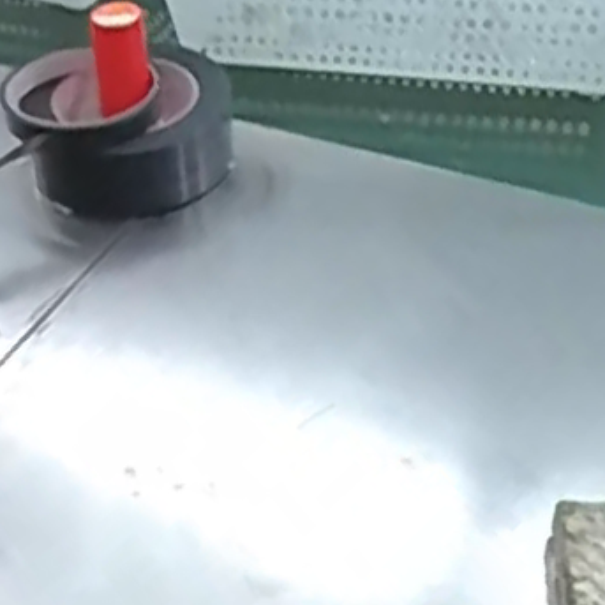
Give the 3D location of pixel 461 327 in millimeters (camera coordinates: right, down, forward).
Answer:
(78, 13, 545)

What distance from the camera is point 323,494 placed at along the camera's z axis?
0.462m

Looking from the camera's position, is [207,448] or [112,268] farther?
[112,268]

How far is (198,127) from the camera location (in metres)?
0.616

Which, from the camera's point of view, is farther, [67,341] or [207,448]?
[67,341]

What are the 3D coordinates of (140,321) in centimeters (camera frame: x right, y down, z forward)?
(-8.2, 1.0, 53.5)

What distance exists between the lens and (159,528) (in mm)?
452

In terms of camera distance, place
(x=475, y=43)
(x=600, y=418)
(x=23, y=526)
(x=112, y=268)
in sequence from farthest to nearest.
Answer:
(x=475, y=43) → (x=112, y=268) → (x=600, y=418) → (x=23, y=526)

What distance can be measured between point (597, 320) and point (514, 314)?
3.9 centimetres

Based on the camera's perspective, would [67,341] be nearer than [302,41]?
Yes

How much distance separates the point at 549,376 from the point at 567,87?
335 mm

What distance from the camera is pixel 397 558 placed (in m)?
0.441

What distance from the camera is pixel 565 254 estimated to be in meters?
0.577

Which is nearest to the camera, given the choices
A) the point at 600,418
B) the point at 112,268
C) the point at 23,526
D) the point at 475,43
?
the point at 23,526

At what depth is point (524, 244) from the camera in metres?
0.584

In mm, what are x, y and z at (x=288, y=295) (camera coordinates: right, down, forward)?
(-8, -3, 559)

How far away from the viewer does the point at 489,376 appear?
523mm

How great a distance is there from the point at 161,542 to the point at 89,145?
242mm

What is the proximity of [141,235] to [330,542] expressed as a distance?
0.238m

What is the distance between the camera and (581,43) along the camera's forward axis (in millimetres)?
761

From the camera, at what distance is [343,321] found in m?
0.546

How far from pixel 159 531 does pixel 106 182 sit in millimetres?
232

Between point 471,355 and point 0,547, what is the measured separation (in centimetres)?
24.2
